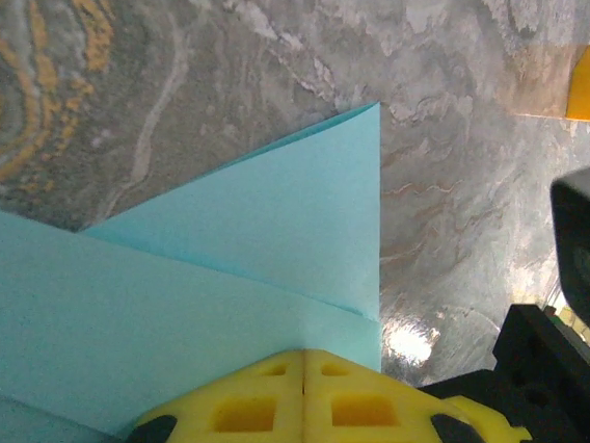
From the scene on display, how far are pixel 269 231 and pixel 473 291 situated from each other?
0.497ft

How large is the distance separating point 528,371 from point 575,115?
18.7 centimetres

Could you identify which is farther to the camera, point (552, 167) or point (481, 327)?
point (552, 167)

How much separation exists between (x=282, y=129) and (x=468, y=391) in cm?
9.3

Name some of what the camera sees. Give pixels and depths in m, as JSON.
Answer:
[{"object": "table", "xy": [269, 63], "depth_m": 0.066}]

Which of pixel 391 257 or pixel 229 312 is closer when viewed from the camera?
pixel 229 312

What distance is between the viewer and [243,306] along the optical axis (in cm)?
7.6

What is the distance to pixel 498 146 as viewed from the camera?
0.536 ft

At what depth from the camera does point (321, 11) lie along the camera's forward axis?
0.232 ft

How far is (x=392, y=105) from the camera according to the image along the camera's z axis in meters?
0.096

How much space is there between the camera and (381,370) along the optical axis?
0.136 meters

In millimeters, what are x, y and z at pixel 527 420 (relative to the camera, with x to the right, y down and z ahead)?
(60, 51, 104)

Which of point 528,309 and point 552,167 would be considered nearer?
point 528,309

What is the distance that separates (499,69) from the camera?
0.143 metres

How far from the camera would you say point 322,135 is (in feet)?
0.257

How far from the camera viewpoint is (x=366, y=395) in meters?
0.070

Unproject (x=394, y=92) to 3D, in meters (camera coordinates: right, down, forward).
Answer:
(0.023, -0.030, 0.095)

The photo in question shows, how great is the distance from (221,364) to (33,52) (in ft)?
0.185
